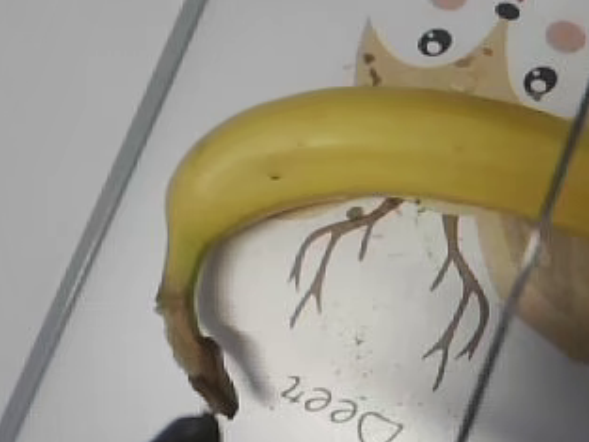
Of the pair the spot at pixel <151, 32> and the spot at pixel <194, 352>, the one farther out is the spot at pixel <151, 32>.
The straight-line distance between the spot at pixel <194, 352> and the spot at pixel <392, 241> is 7.5 cm.
Measured from the camera, the spot at pixel <524, 247> is 30.2 cm away.
The camera sees the spot at pixel <392, 241> at a depth of 31.3 cm.
From the lens, the spot at pixel <256, 177> is about 29.6 cm away.
